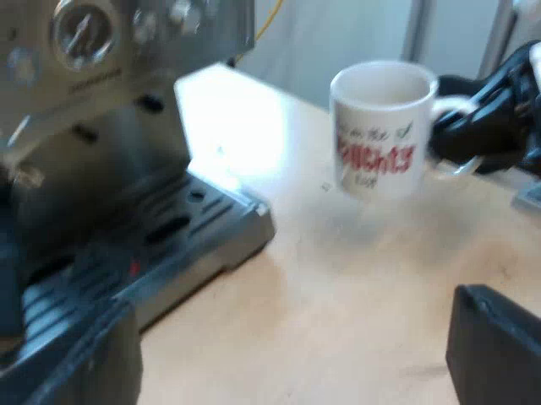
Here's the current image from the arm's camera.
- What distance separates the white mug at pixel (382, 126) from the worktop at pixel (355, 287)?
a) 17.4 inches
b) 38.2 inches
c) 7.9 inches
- c) 7.9 inches
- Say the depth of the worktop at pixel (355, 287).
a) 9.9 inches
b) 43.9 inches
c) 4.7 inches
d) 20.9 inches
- d) 20.9 inches
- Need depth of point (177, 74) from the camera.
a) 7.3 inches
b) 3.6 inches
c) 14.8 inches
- c) 14.8 inches
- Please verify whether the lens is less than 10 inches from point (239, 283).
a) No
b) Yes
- a) No
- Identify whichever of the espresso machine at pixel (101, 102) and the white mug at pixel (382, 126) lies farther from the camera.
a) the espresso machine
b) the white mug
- b) the white mug
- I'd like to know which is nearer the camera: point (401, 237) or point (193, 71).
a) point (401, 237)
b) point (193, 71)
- b) point (193, 71)
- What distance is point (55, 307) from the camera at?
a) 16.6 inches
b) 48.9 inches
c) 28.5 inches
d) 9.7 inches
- a) 16.6 inches
